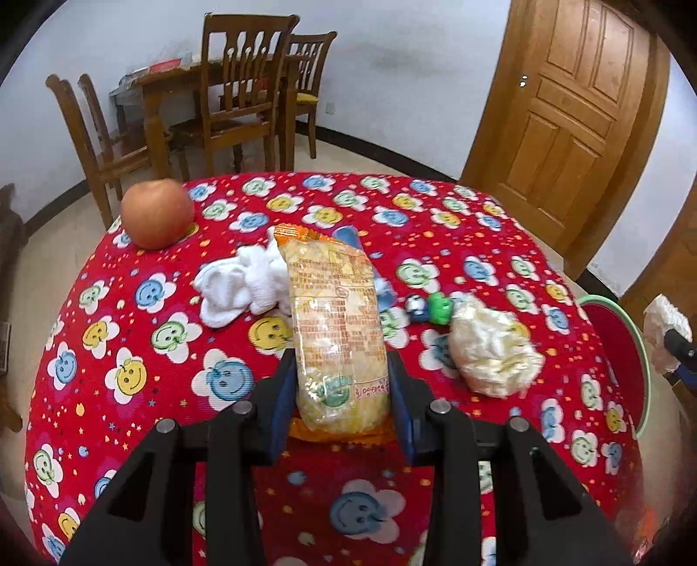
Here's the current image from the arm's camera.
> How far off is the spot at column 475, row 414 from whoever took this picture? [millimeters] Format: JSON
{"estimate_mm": 142}
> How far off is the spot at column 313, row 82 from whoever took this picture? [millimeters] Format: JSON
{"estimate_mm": 1284}
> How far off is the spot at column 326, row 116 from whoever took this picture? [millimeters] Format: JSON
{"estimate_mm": 1810}
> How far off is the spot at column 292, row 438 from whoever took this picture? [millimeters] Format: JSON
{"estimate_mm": 126}
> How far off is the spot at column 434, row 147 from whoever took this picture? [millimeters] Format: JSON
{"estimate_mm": 1459}
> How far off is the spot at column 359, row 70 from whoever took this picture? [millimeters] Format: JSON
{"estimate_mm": 1402}
